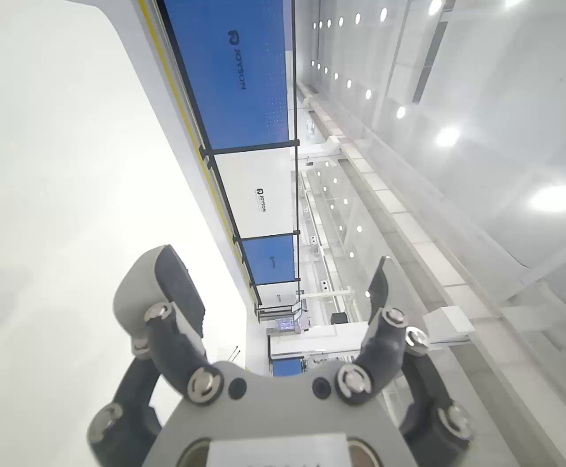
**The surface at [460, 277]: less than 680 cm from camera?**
Yes.

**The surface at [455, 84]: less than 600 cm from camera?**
Yes.

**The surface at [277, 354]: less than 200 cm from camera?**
No.

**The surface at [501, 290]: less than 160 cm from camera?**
No.

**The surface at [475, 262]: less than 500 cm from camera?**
Yes.

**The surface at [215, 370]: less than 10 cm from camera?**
Yes.

